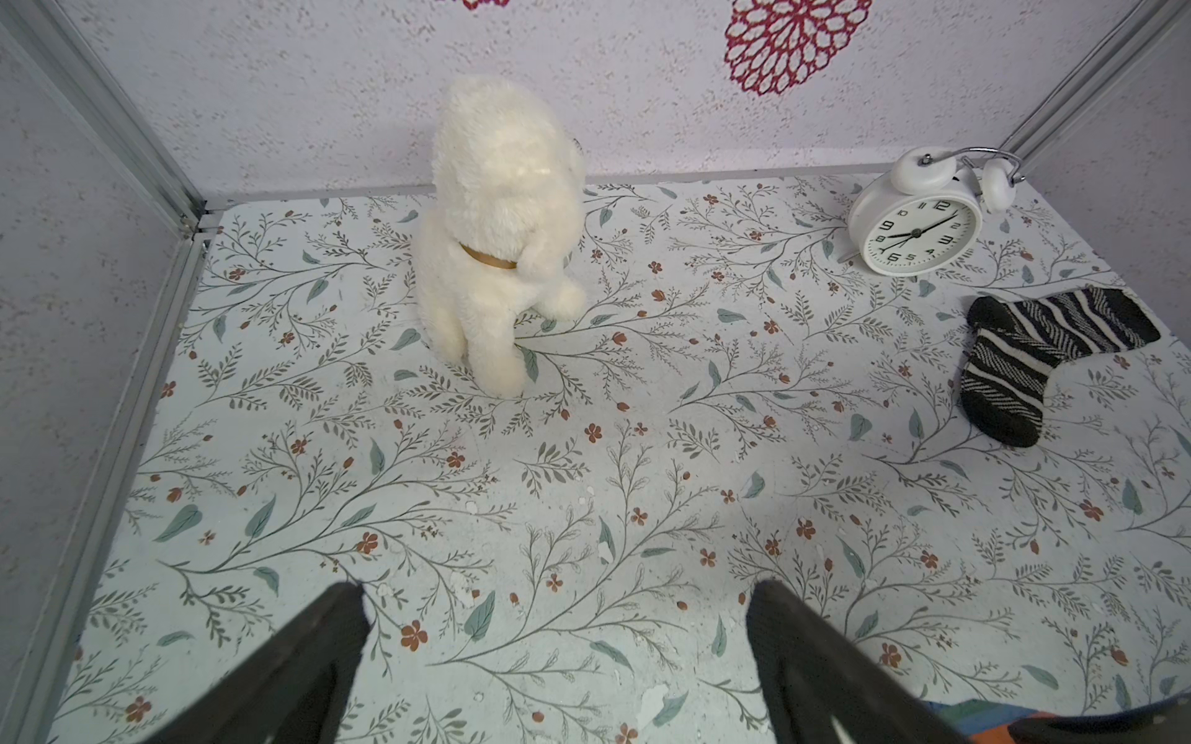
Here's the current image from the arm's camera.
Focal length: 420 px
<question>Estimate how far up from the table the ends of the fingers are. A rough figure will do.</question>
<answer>I'd estimate 25 centimetres.</answer>
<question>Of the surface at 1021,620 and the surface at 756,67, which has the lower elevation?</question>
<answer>The surface at 1021,620 is lower.</answer>
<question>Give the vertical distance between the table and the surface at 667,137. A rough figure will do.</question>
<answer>It's 3 centimetres up.</answer>
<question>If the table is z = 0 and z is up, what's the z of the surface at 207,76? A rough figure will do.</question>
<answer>Its height is 11 centimetres.</answer>
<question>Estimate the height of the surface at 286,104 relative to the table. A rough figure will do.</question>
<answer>It's 8 centimetres up.</answer>
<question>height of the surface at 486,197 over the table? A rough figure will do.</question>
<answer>It's 18 centimetres up.</answer>
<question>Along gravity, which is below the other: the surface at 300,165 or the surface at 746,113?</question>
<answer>The surface at 300,165 is lower.</answer>
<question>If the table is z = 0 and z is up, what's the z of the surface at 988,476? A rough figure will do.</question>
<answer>It's 0 centimetres up.</answer>
